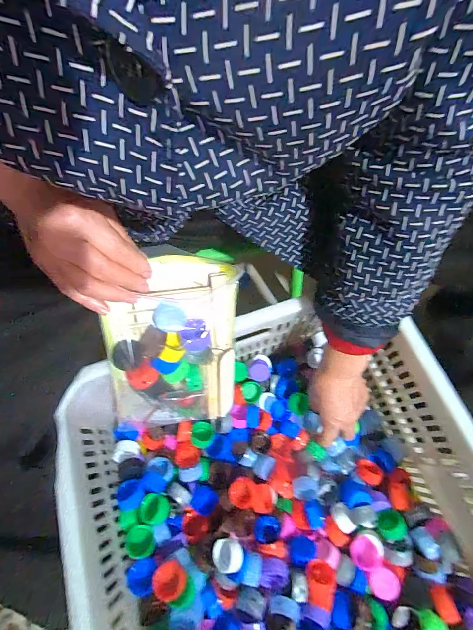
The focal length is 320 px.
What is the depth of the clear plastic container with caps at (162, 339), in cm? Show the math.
Edges: (169, 254), (169, 424)
Actual size: about 18.7 cm
Size in pixels = 424 - 254 = 170 px
Depth = focal length * actual size / size in pixels = 320 * 18.7 / 170 = 35.2 cm
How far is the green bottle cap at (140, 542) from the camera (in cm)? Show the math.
Edges: (140, 524), (140, 559)
Actual size: about 4.2 cm
Size in pixels = 559 - 524 = 35 px
Depth = focal length * actual size / size in pixels = 320 * 4.2 / 35 = 38.4 cm
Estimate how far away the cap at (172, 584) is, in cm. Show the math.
Edges: (169, 559), (169, 602)
Actual size: about 4.9 cm
Size in pixels = 602 - 559 = 43 px
Depth = focal length * actual size / size in pixels = 320 * 4.9 / 43 = 36.5 cm
